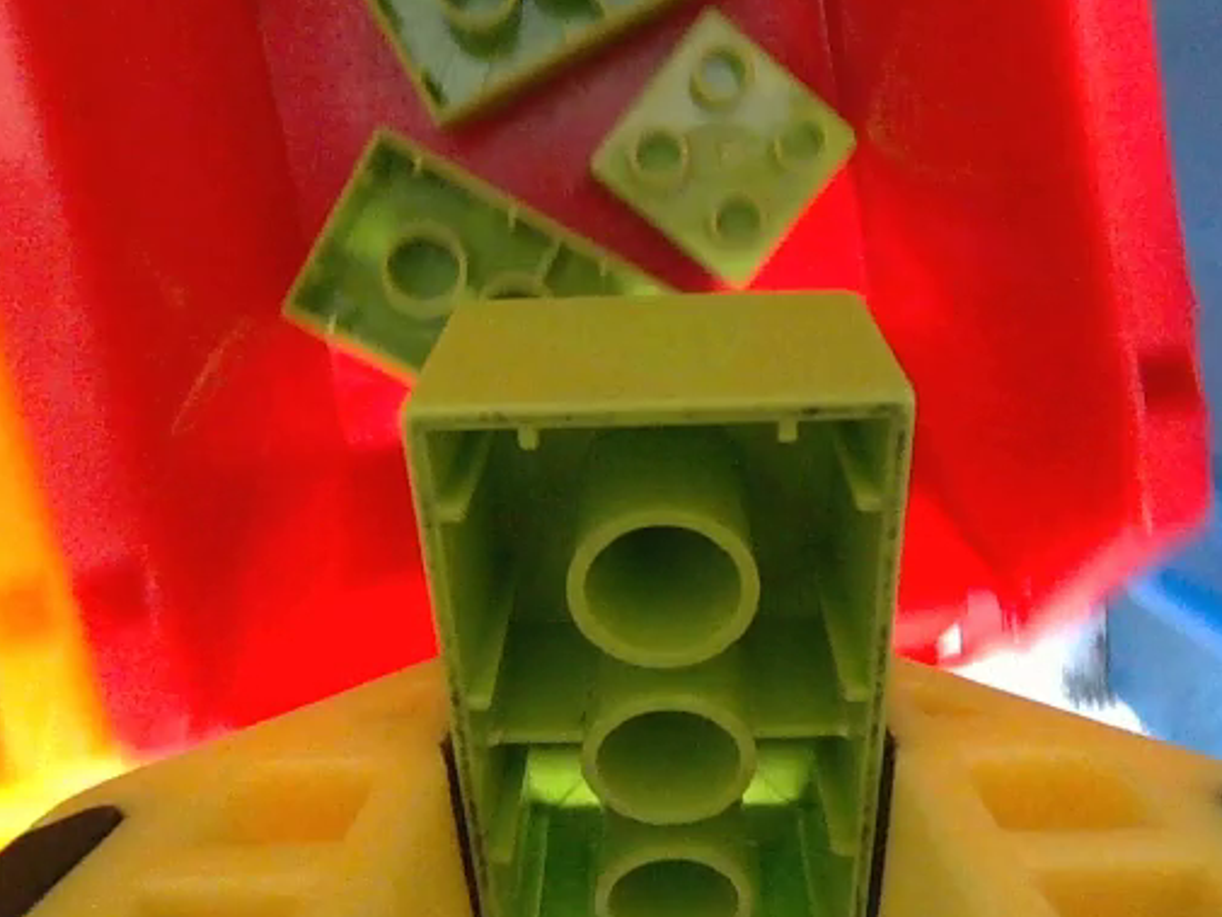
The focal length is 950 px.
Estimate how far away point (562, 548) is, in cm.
7.9
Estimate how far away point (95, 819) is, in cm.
6.2
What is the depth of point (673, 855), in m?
0.08
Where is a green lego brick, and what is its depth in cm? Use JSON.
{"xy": [656, 499], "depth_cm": 6.6}
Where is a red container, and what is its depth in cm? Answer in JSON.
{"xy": [88, 257], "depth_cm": 9.1}
